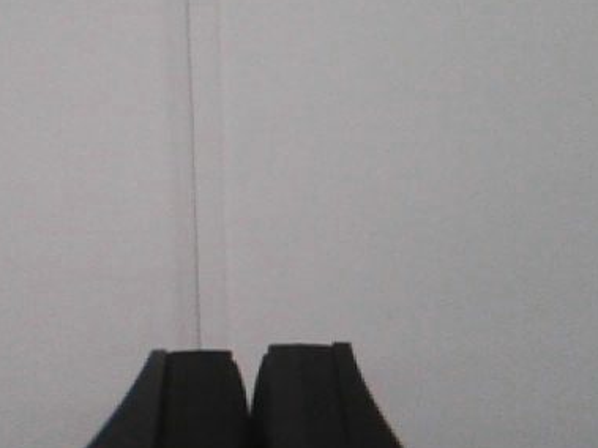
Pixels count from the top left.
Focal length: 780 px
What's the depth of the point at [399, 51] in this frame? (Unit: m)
0.722 m.
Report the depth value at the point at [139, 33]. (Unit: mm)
672 mm.
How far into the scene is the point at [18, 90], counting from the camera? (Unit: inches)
25.9 in.
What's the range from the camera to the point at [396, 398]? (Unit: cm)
78.5 cm.
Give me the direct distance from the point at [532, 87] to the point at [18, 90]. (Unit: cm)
47.6 cm.
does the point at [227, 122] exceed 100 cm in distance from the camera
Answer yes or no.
No.
